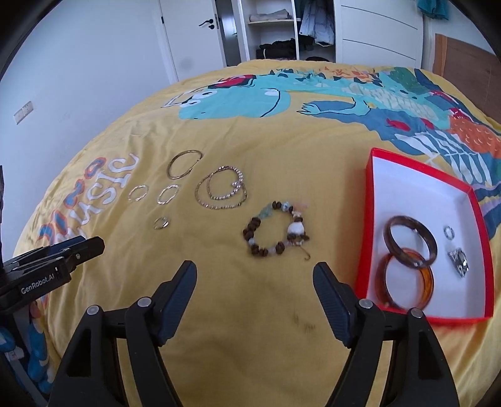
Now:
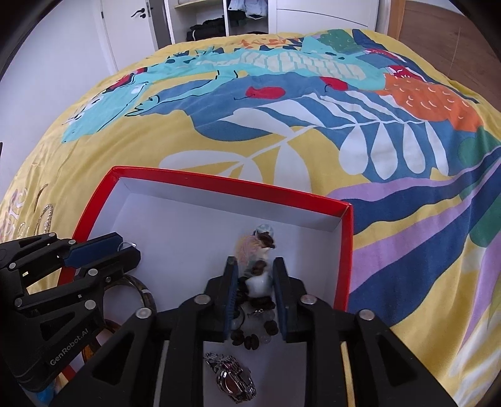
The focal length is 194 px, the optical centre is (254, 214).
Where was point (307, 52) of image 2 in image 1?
[391, 90]
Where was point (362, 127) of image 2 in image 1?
[452, 156]
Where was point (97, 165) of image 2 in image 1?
[302, 143]
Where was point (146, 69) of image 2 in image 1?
[254, 76]
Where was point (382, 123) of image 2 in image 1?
[459, 154]
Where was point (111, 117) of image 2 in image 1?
[268, 109]
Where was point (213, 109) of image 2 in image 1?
[382, 129]
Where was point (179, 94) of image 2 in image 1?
[338, 109]
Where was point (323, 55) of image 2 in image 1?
[401, 94]
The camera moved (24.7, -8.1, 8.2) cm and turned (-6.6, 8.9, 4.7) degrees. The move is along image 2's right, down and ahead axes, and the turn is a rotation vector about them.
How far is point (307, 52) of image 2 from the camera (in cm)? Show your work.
In image 1: (391, 90)
Lens distortion: too large to triangulate
Estimated depth ≈ 42.0 cm
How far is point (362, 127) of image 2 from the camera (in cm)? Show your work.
In image 1: (452, 156)
Lens distortion: too large to triangulate
Estimated depth ≈ 20.1 cm
